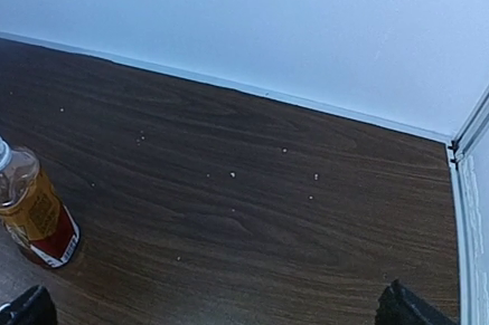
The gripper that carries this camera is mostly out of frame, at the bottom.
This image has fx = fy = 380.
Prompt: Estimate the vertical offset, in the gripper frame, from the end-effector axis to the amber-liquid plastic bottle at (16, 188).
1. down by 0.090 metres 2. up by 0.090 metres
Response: 1.

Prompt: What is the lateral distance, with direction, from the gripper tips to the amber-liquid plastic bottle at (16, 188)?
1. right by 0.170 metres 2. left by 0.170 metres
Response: 2.

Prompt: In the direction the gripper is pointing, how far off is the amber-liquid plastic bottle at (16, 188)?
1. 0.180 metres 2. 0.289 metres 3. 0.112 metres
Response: 1.

